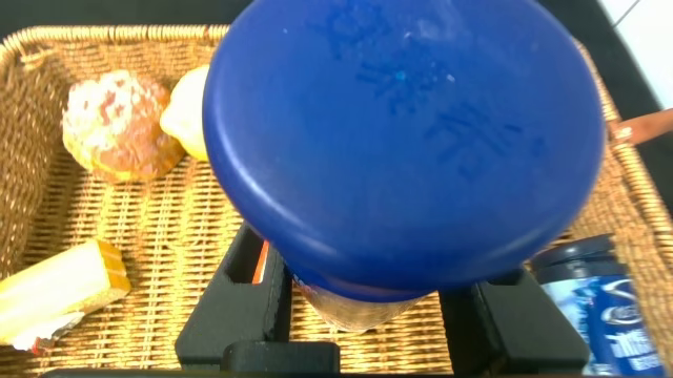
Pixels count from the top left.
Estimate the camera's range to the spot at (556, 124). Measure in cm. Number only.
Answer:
6.3
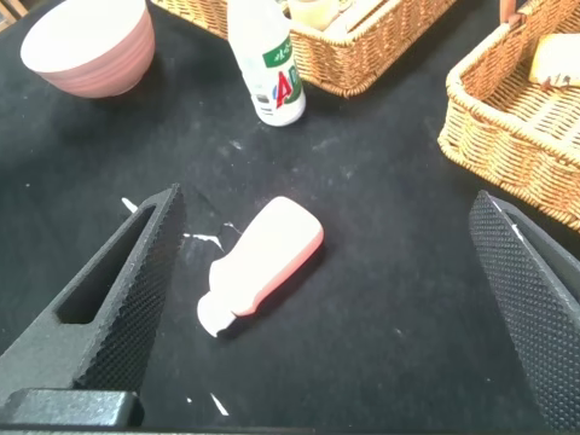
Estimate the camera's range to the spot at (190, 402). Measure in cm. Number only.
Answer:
28.4
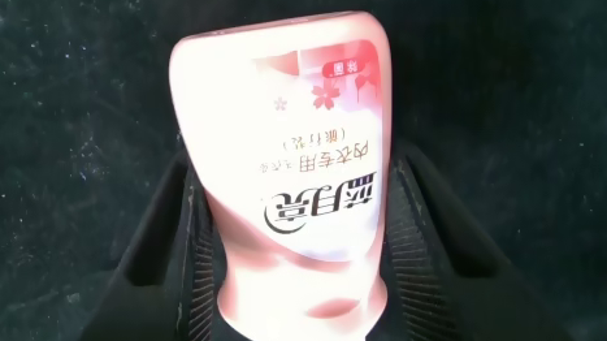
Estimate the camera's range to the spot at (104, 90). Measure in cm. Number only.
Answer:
11.1
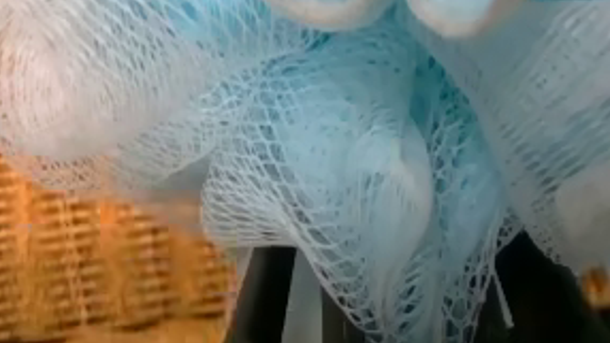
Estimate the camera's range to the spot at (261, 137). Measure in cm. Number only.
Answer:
8.6
